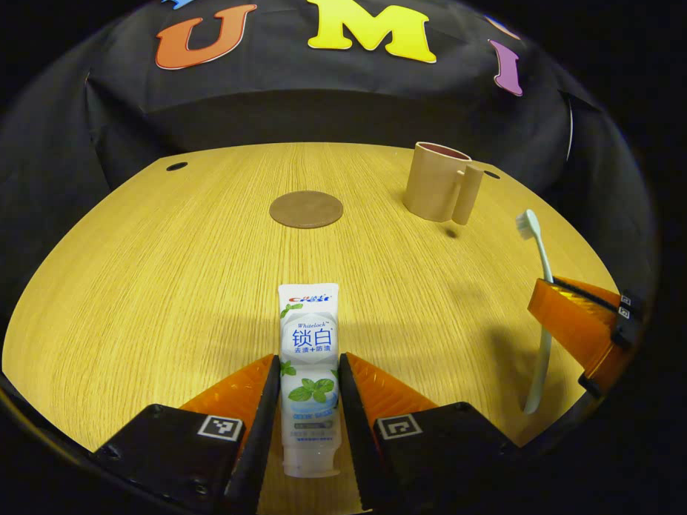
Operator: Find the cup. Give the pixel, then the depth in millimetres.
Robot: x=436, y=190, 253 mm
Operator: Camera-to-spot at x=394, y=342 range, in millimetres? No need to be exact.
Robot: Around 156 mm.
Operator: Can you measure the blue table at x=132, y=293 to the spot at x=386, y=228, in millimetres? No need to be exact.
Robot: I don't see any blue table in this image.
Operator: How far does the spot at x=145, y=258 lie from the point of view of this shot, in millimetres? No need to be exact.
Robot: Approximately 183 mm.
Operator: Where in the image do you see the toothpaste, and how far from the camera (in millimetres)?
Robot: x=310, y=359, 125 mm
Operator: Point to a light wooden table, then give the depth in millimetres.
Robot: x=150, y=275, 168 mm
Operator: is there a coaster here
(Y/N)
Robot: Y
